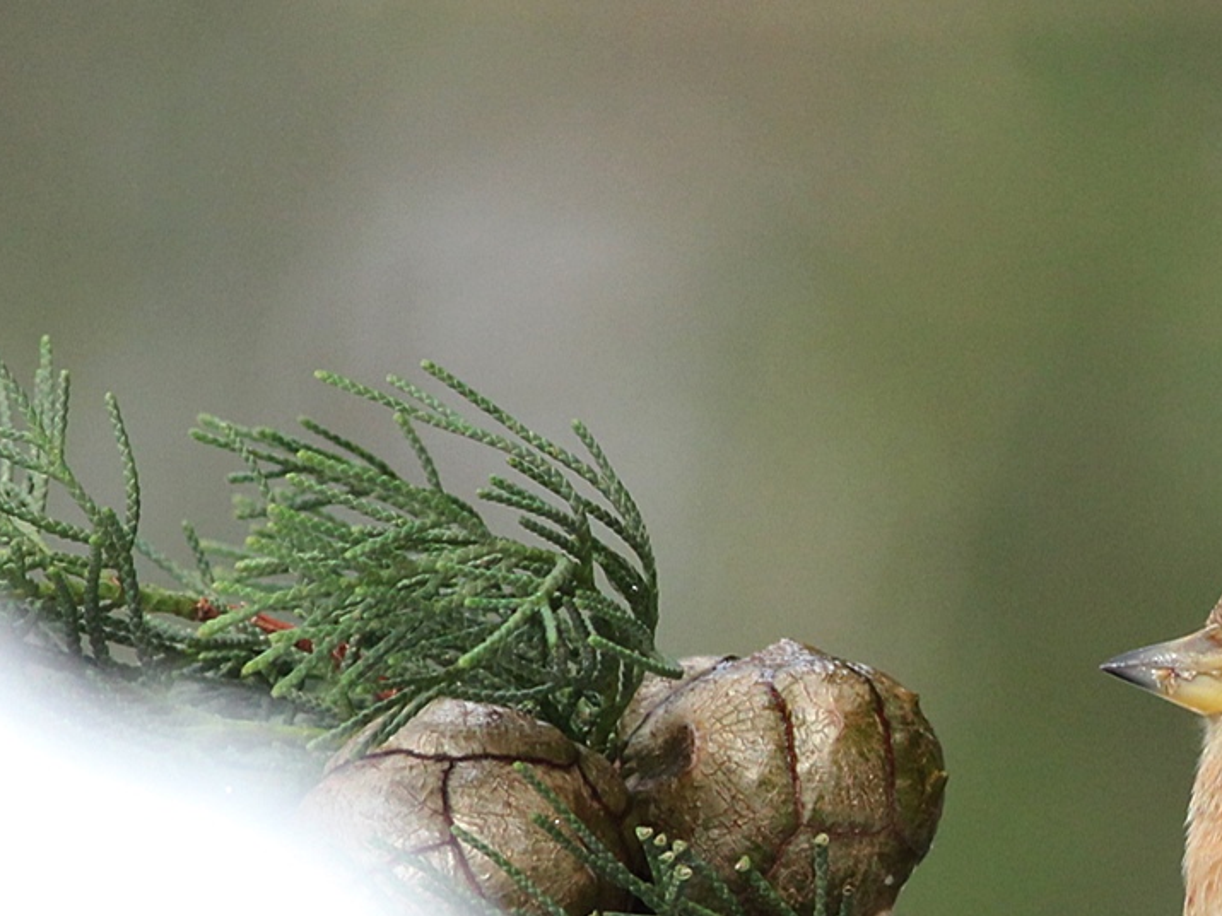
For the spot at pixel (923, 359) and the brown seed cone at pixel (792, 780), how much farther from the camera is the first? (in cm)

around 20.0 centimeters

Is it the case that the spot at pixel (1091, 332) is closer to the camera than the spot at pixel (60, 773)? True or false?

false

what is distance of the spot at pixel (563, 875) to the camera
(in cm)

around 25.3 centimeters

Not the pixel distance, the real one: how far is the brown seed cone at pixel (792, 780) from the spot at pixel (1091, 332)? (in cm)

around 20.7 centimeters

